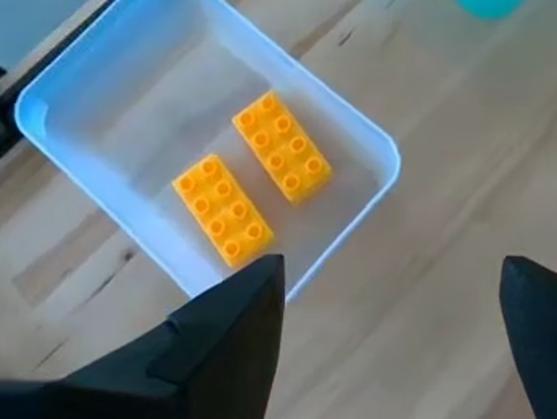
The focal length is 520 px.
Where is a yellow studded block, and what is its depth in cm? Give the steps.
Pixel: (219, 205)
Edge pixels: (202, 225), (246, 195)
Size in the image = √((246 - 202)² + (225 - 195)²) = 53 px
Physical size ≈ 3.1 cm
Depth = focal length · physical size / size in the image = 520 · 3.1 / 53 = 30.4 cm
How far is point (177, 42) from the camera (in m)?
0.350
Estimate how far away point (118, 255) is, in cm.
33.0
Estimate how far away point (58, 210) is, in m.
0.337
